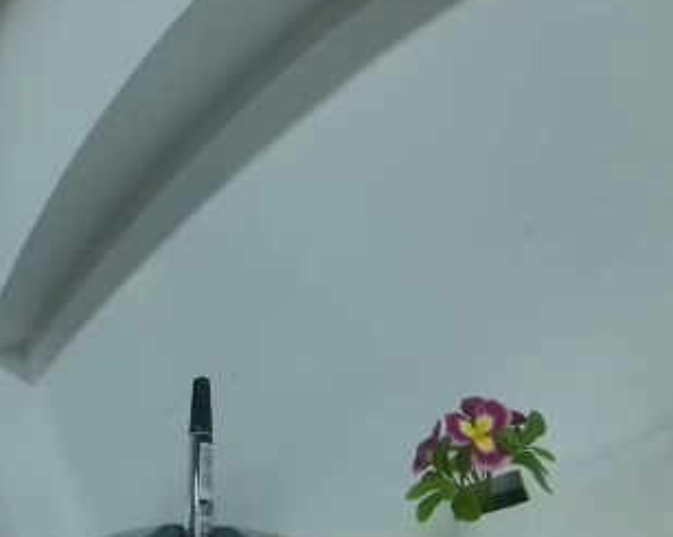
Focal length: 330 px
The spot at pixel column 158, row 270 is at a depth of 0.563 m.
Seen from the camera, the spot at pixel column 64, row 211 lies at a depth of 0.512 m.
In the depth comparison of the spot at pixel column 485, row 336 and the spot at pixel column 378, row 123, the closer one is the spot at pixel column 485, row 336.
